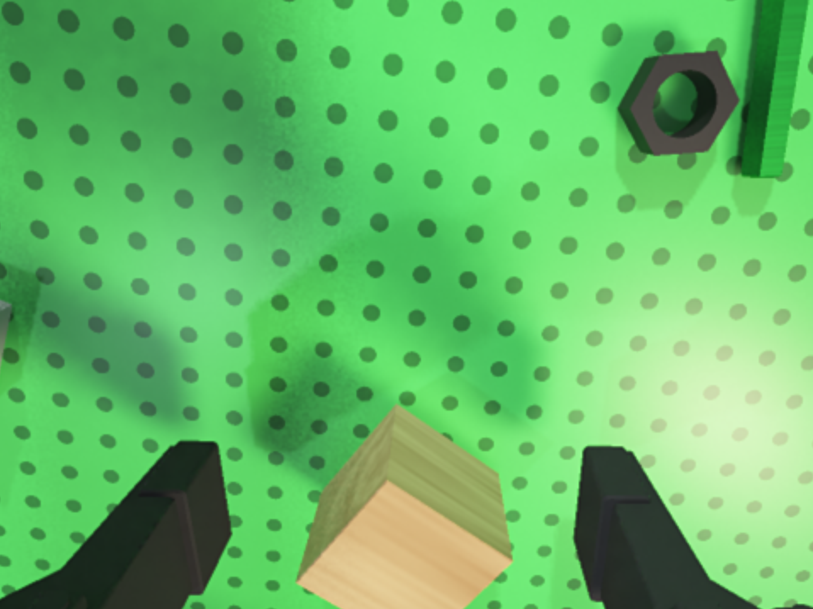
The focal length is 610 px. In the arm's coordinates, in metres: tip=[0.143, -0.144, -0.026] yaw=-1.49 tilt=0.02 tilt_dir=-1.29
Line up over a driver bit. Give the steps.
Driver bit: pixel (778, 55)
Spot straight below the gripper: (406, 432)
Error right in the image ≈ 0.077 m
Error up in the image ≈ 0.092 m
Image right, in the arm's axes = (cos(yaw), sin(yaw)) = (cos(-1.49), sin(-1.49)) = (0.081, -0.997)
Image up, in the arm's axes = (-sin(yaw), cos(yaw)) = (0.997, 0.081)
Move = error right × image right + error up × image up = 0.077 × (0.081, -0.997) + 0.092 × (0.997, 0.081) = (0.098, -0.069) m
New position = tip + move = (0.143, -0.144) + (0.098, -0.069) = (0.241, -0.213) m
Distance to move = √(0.098² + (-0.069)²) = 0.120 m
Lined up before moving (within 0.02 m)? 0.120 ≥ 0.02, so no
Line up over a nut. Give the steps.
Nut: pixel (706, 109)
Spot straight below the gripper: (406, 432)
Error right in the image ≈ 0.065 m
Error up in the image ≈ 0.082 m
Image right, in the arm's axes = (cos(yaw), sin(yaw)) = (cos(-1.49), sin(-1.49)) = (0.081, -0.997)
Image up, in the arm's axes = (-sin(yaw), cos(yaw)) = (0.997, 0.081)
Move = error right × image right + error up × image up = 0.065 × (0.081, -0.997) + 0.082 × (0.997, 0.081) = (0.087, -0.058) m
New position = tip + move = (0.143, -0.144) + (0.087, -0.058) = (0.230, -0.202) m
Distance to move = √(0.087² + (-0.058)²) = 0.105 m
Lined up before moving (within 0.02 m)? 0.105 ≥ 0.02, so no
